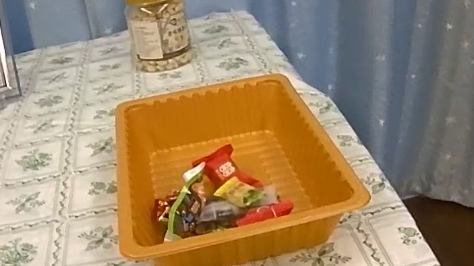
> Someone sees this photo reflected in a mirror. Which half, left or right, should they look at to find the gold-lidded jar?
right
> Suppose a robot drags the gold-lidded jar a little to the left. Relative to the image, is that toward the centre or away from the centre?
away from the centre
